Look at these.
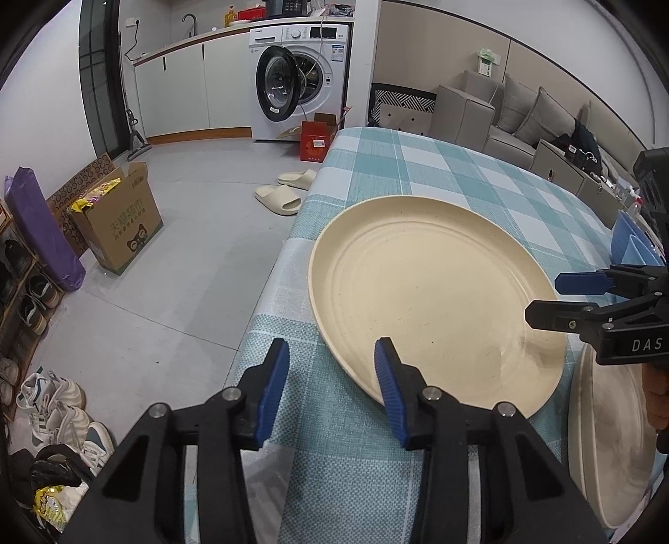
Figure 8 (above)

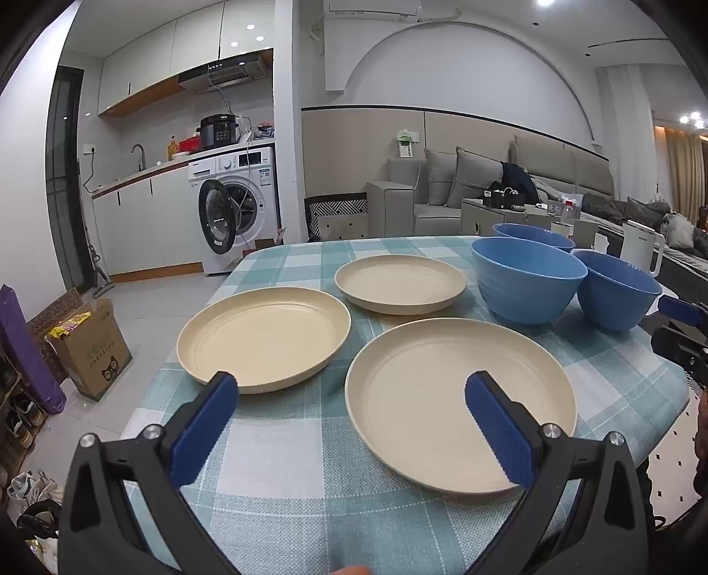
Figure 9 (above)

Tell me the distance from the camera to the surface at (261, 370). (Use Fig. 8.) Maybe 0.090 m.
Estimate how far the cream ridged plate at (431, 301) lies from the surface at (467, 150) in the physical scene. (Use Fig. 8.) Close to 0.453 m.
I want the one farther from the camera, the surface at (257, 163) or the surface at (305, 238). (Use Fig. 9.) Farther: the surface at (305, 238)
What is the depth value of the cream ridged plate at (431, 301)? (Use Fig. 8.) It's roughly 0.168 m from the lens.
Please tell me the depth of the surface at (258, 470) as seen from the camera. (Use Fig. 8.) Depth: 0.096 m.
